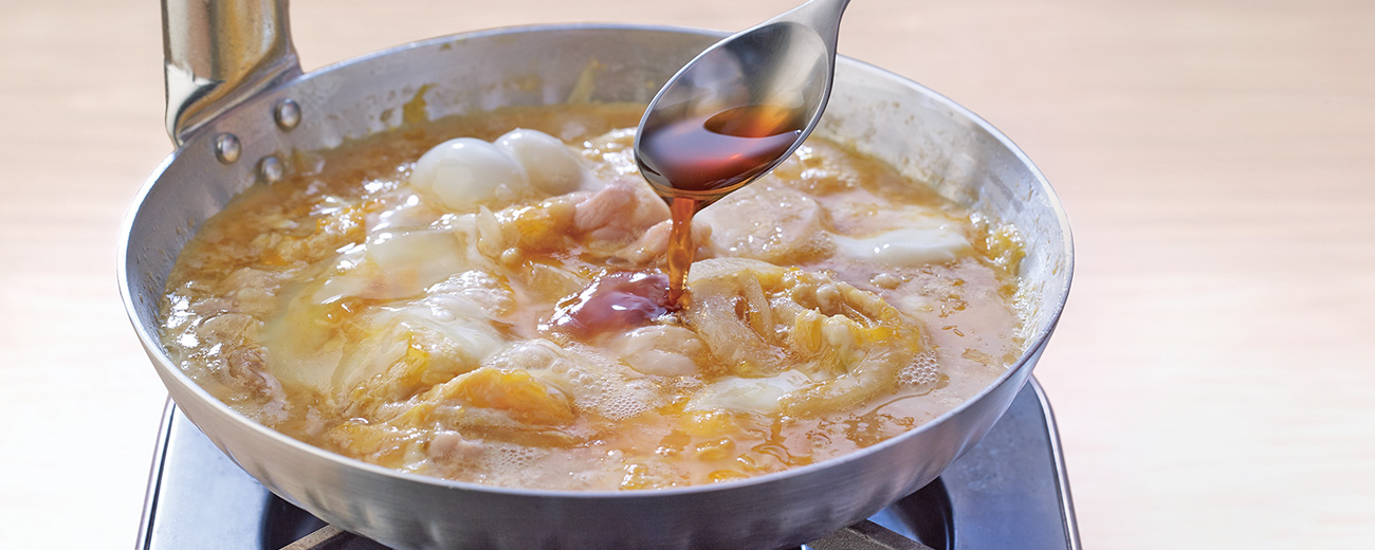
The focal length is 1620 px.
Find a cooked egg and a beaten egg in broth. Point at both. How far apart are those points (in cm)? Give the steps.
Cooked egg: at (905, 246), depth ≈ 36.5 cm
Beaten egg in broth: at (575, 317), depth ≈ 34.0 cm
Gap across the image ≈ 7.4 cm
Depth gap = 36.5 - 34.0 = 2.5 cm
Total distance = √(gap across the image² + depth gap²) = √(7.4² + 2.5²) = 7.8 cm
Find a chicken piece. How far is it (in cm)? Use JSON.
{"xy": [618, 215], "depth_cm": 36.7}
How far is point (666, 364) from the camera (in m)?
0.326
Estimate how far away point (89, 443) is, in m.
0.390
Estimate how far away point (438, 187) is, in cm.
37.7
